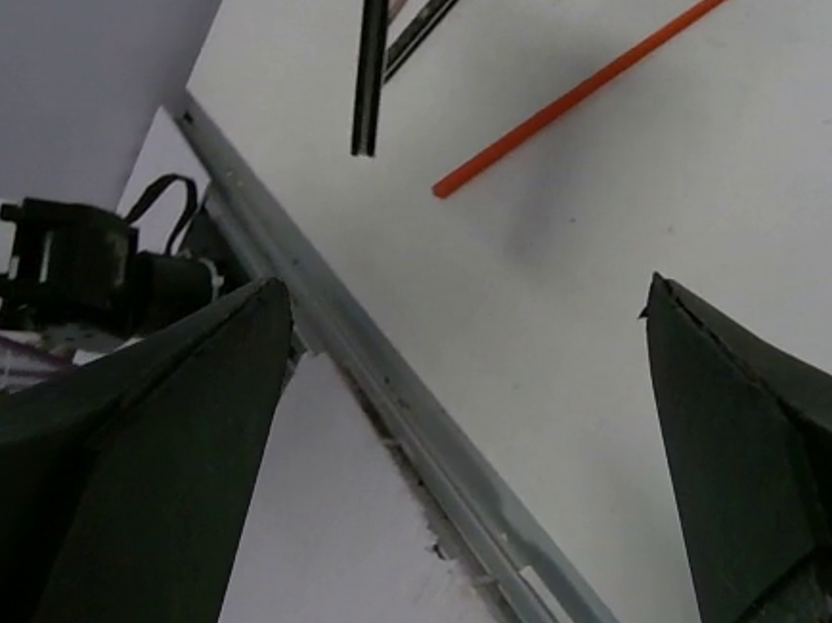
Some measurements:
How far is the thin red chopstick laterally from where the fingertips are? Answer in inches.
2.5 right

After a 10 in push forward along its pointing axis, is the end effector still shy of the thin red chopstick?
No

